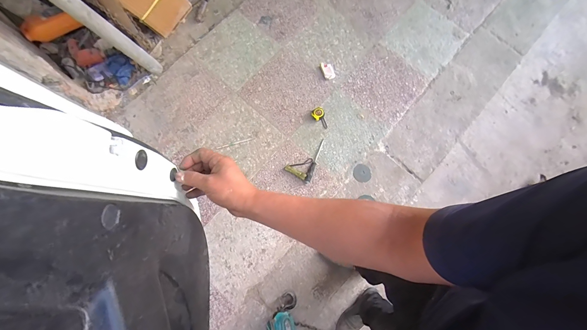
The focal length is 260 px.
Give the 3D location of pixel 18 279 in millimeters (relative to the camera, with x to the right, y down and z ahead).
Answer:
(-185, 77, 176)

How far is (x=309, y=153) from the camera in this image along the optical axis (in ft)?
4.601

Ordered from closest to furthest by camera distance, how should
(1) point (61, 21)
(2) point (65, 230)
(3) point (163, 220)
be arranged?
(2) point (65, 230)
(3) point (163, 220)
(1) point (61, 21)

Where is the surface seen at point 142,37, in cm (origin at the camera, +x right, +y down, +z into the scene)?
(-78.6, -66.3, 136.4)

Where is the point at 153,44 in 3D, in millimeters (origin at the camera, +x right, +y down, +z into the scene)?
(-790, -680, 1481)

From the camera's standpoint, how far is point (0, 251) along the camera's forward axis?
162 millimetres

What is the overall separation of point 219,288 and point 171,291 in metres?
0.990

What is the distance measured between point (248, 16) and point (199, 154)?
1.438 meters

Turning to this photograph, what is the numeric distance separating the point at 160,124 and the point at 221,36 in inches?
24.52

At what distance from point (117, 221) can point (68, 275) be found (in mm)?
64

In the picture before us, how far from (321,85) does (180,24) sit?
0.911 meters

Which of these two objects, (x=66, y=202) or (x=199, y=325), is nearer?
(x=66, y=202)

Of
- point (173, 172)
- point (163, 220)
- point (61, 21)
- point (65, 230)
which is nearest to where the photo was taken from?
point (65, 230)

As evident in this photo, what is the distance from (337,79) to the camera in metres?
1.488

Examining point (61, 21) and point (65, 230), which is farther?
point (61, 21)

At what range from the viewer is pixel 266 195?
1.406 feet

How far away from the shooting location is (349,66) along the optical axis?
4.966ft

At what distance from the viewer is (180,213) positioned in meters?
0.419

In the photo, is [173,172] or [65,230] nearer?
[65,230]

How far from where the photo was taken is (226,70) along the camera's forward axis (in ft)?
4.916

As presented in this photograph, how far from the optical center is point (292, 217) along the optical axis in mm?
411

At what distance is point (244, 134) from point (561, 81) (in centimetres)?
190.7

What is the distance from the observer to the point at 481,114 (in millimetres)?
1427
